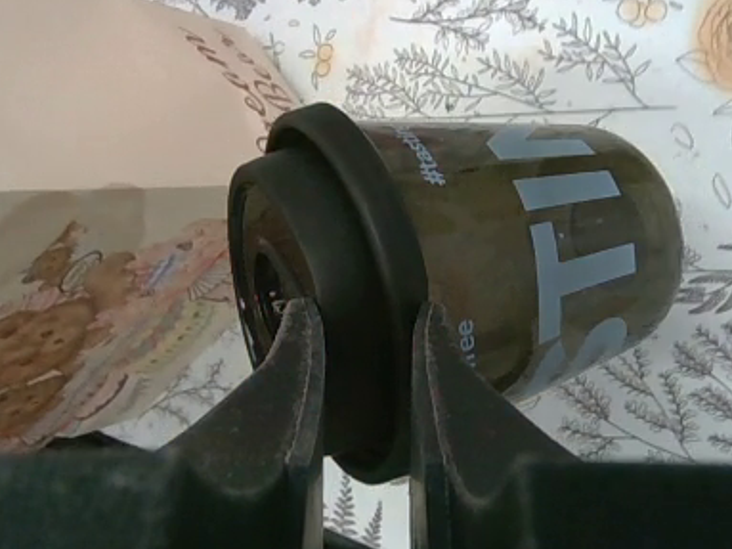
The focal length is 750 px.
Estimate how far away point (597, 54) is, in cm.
29.7
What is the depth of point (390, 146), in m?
0.16
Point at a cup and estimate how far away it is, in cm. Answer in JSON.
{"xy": [538, 228], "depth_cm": 16.5}
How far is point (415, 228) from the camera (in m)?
0.15
